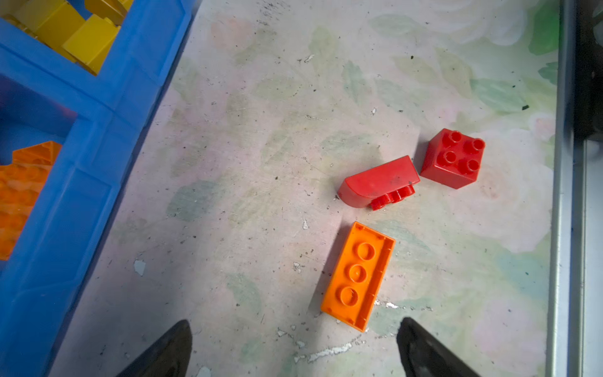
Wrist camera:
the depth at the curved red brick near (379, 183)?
About 5.6 in

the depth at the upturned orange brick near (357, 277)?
About 6.0 in

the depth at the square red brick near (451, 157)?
About 6.1 in

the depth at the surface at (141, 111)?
About 6.4 in

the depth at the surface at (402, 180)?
About 5.6 in

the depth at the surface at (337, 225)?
About 6.6 in

